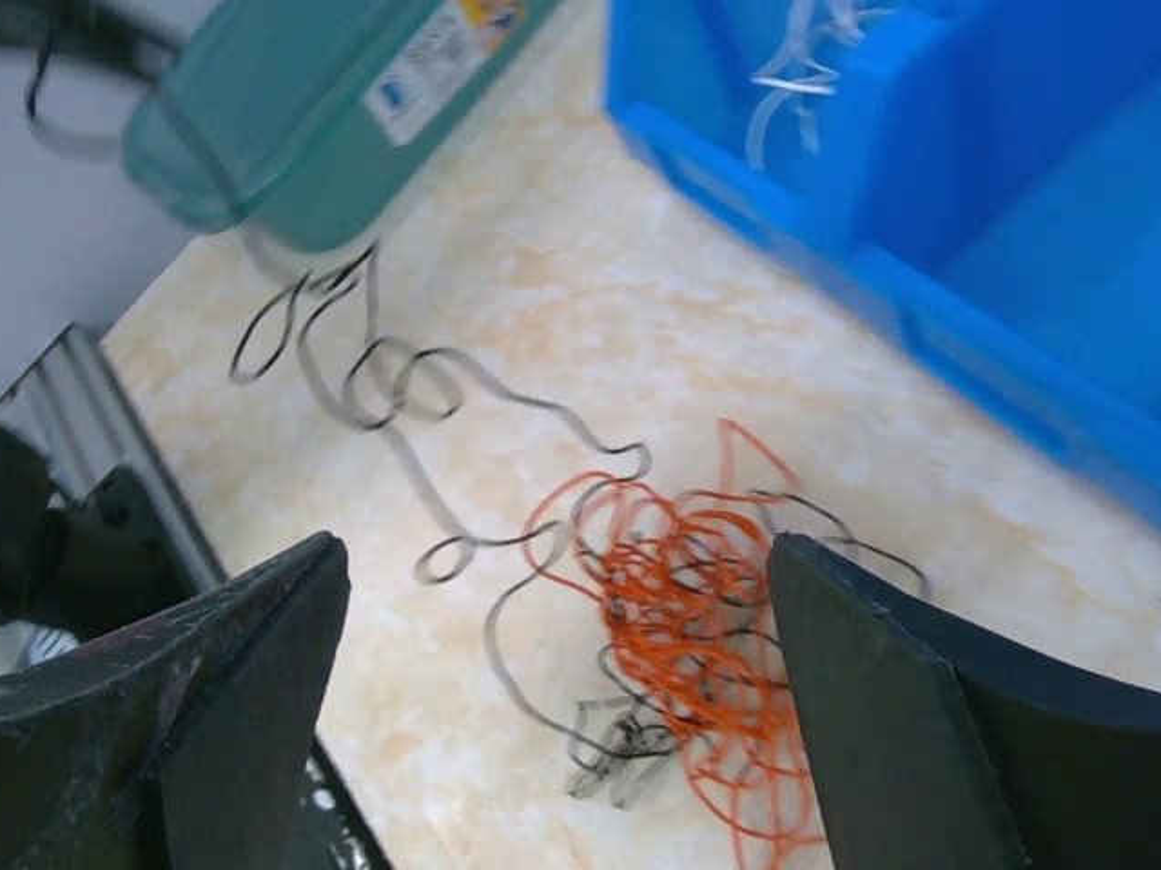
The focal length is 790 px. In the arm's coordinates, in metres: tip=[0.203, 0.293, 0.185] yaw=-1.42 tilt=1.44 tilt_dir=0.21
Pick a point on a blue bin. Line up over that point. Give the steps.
Blue bin: pixel (1065, 203)
Going straight down, the gripper lands at: (764, 721)
Gap right in the image ≈ 0.150 m
Gap up in the image ≈ 0.187 m
Image right, in the arm's axes = (cos(yaw), sin(yaw)) = (cos(-1.42), sin(-1.42)) = (0.150, -0.989)
Image up, in the arm's axes = (-sin(yaw), cos(yaw)) = (0.989, 0.150)
Move = gap right · image right + gap up · image up = 0.150 · (0.150, -0.989) + 0.187 · (0.989, 0.150) = (0.207, -0.120) m
Goal = tip + move = (0.203, 0.293) + (0.207, -0.120) = (0.410, 0.173) m
Length of the move = √(0.207² + (-0.120)²) = 0.239 m
Lined up to begin with (within 0.02 m)? 0.239 ≥ 0.02, so no
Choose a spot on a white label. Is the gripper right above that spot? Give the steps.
White label: pixel (439, 58)
Going straight down, the gripper lands at: (764, 721)
Gap right in the image ≈ -0.137 m
Gap up in the image ≈ 0.397 m
Image right, in the arm's axes = (cos(yaw), sin(yaw)) = (cos(-1.42), sin(-1.42)) = (0.150, -0.989)
Image up, in the arm's axes = (-sin(yaw), cos(yaw)) = (0.989, 0.150)
Move = gap right · image right + gap up · image up = -0.137 · (0.150, -0.989) + 0.397 · (0.989, 0.150) = (0.372, 0.195) m
Goal = tip + move = (0.203, 0.293) + (0.372, 0.195) = (0.575, 0.488) m
Length of the move = √(0.372² + 0.195²) = 0.420 m
Lined up (within 0.02 m)? 0.420 ≥ 0.02, so no
